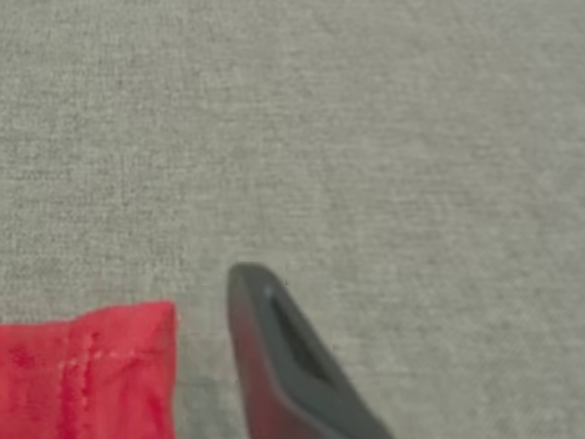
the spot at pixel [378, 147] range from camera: 6.9 inches.
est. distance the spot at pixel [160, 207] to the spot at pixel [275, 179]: 1.0 inches.
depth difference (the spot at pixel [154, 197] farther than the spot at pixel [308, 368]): 2.4 inches.
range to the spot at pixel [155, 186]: 6.0 inches.
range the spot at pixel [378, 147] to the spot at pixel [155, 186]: 2.1 inches.
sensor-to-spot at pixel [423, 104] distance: 7.4 inches.
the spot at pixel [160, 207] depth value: 5.9 inches.
